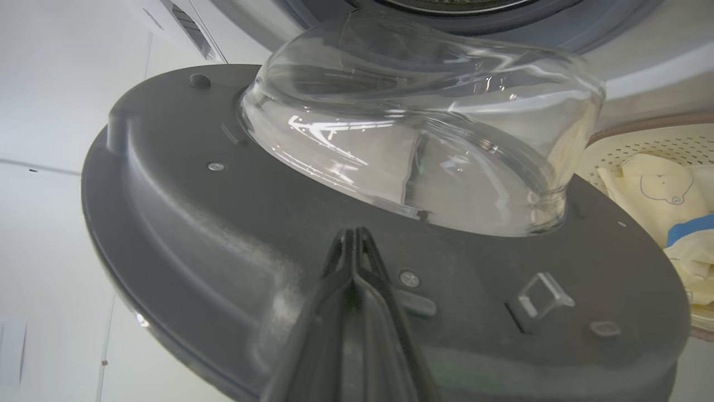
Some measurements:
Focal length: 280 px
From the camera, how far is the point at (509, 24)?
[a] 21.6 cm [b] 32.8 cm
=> b
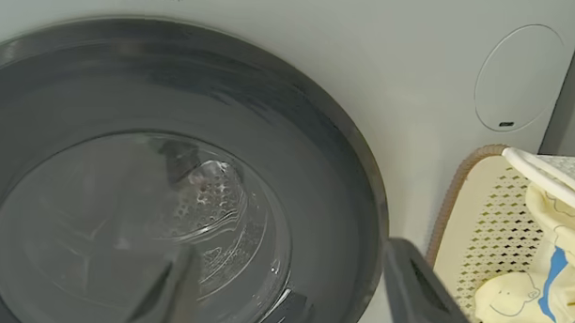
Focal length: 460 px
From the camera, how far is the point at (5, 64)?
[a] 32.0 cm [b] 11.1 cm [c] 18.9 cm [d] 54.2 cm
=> a
